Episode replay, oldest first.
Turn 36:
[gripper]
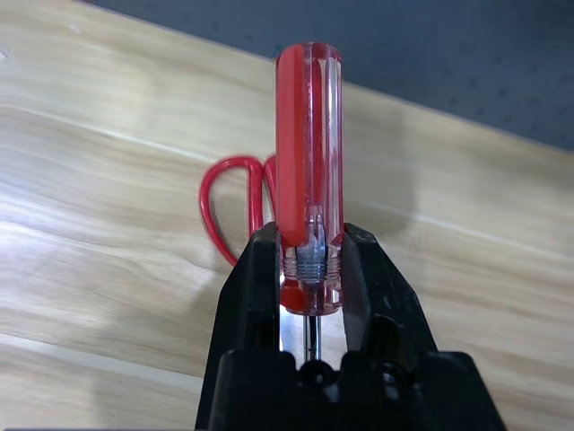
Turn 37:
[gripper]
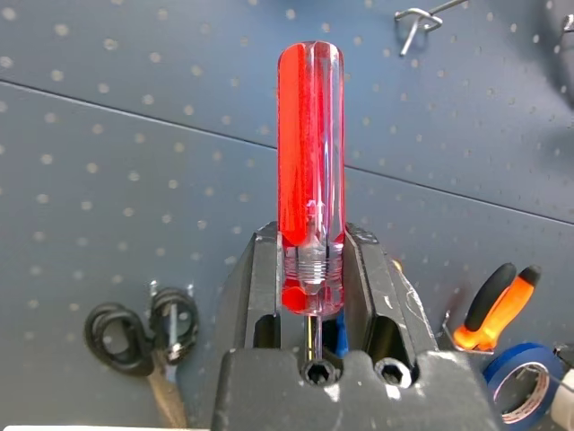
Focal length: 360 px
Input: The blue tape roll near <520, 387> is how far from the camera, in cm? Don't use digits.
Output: Forty centimetres
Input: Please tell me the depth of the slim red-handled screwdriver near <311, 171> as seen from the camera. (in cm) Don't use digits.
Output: Eleven centimetres
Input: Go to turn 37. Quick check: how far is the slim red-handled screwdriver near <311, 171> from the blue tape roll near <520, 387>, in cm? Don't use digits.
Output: Forty-four centimetres
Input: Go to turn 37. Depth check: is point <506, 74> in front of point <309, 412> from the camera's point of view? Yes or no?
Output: No
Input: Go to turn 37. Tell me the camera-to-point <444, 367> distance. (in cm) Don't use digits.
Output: Six centimetres
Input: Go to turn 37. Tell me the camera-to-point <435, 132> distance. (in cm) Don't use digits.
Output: Twenty-eight centimetres
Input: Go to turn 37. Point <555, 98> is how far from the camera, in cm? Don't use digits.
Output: Thirty centimetres
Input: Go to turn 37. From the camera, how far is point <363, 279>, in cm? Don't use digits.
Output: Nine centimetres
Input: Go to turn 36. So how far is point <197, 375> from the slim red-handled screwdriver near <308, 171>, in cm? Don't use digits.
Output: Fifteen centimetres
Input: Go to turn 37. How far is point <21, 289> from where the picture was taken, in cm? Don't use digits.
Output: Twenty-three centimetres
